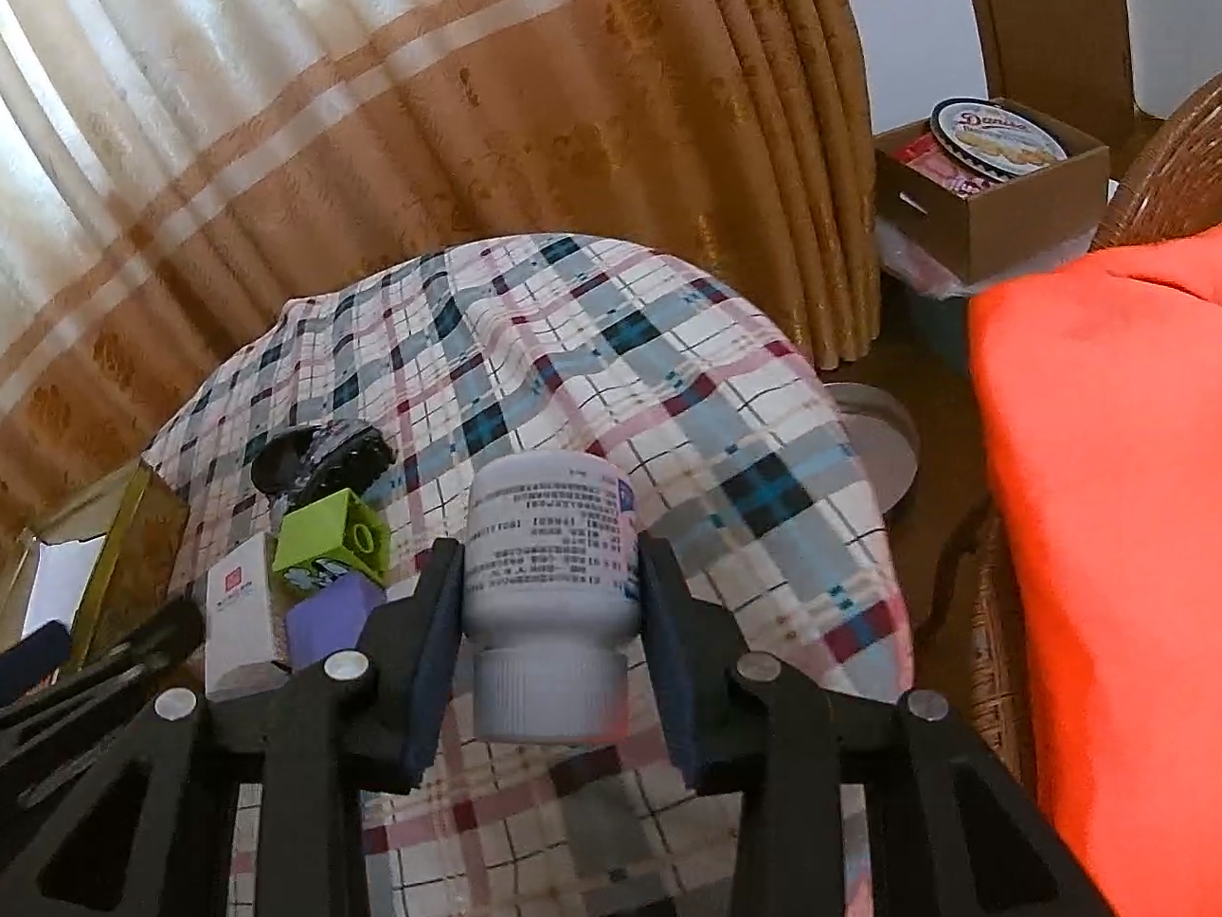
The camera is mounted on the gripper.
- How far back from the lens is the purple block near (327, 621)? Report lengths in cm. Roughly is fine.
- 19cm
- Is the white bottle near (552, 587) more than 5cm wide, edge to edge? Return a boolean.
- false
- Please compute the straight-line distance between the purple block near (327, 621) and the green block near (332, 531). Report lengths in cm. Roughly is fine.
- 4cm
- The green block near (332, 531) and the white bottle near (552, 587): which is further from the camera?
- the green block
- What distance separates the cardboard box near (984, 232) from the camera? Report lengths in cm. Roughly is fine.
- 59cm
